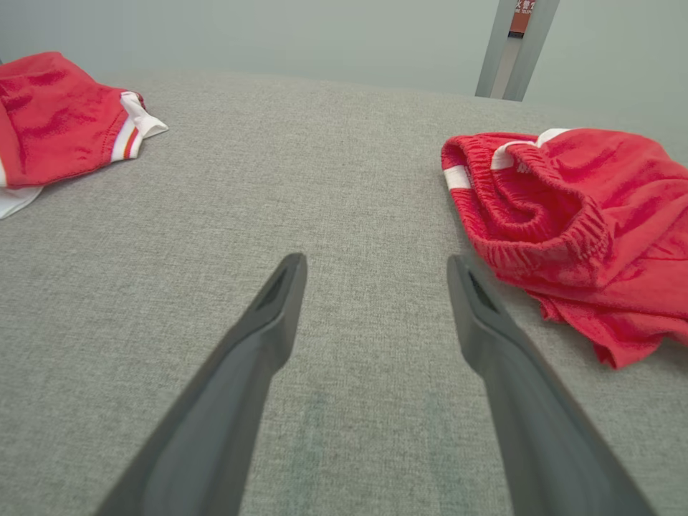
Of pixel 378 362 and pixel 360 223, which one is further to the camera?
pixel 360 223

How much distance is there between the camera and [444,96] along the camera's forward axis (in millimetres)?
373

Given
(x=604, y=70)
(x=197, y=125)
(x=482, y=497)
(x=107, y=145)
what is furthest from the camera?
(x=604, y=70)

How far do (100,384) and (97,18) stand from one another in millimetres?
760

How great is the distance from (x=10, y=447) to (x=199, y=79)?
35.3 centimetres

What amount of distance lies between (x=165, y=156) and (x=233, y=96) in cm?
12.0

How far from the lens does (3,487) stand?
0.127 metres

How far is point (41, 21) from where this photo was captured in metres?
0.628

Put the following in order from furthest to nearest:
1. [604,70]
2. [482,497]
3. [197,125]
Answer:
[604,70], [197,125], [482,497]

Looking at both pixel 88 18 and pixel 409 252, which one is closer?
pixel 409 252

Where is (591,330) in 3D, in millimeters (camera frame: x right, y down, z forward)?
(113, 33, 152)

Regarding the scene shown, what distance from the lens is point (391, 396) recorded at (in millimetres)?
146

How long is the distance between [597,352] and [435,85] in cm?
62.3

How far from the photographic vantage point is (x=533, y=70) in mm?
611

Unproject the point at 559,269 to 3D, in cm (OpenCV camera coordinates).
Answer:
(9.4, 0.5, 14.7)

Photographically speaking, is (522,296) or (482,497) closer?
(482,497)

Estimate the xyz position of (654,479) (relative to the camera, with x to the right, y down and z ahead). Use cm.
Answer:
(12.2, 8.8, 12.7)

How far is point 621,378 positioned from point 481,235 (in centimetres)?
9.1

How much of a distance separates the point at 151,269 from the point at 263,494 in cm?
12.0

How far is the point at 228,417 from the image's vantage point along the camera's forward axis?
0.212ft

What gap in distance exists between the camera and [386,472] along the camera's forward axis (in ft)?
0.430

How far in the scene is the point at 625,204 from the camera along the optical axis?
0.173 metres

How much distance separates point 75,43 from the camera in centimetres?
65.2
